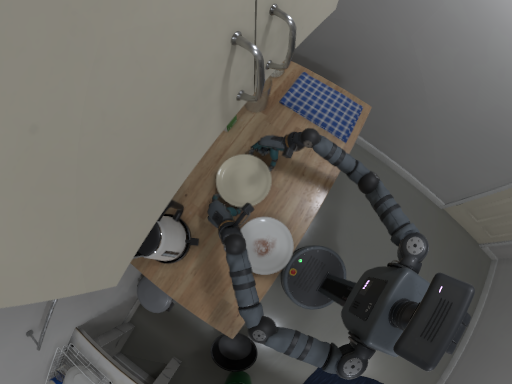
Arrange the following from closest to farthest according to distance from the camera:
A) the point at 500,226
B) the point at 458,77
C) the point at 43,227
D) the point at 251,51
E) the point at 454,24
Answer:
the point at 43,227 < the point at 251,51 < the point at 454,24 < the point at 458,77 < the point at 500,226

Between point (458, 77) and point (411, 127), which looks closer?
point (458, 77)

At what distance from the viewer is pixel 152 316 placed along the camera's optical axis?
59.70 inches

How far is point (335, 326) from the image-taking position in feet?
4.996

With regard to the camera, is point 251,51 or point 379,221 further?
point 379,221

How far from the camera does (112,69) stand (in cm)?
13.2

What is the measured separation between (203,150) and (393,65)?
1.283m

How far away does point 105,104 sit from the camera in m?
0.147

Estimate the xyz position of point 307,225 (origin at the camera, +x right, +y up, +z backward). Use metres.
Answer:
(0.185, -0.121, -0.806)

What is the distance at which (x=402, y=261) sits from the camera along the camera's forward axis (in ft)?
1.706

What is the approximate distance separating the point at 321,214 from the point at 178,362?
1660 mm

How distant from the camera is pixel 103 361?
28.83 inches

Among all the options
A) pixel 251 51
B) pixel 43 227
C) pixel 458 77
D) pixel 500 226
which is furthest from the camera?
pixel 500 226

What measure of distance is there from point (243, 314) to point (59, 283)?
0.467 meters

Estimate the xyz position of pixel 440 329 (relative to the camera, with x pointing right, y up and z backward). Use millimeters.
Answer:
(324, -241, -257)

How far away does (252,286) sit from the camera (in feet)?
1.861

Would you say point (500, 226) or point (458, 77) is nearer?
point (458, 77)

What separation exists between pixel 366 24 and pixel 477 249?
2553mm

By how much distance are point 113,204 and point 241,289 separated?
424 millimetres

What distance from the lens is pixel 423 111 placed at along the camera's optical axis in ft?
3.727

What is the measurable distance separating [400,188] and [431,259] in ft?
2.489

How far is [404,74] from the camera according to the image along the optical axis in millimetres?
1021

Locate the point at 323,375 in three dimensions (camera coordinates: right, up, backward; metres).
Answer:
(0.557, -1.515, -1.410)
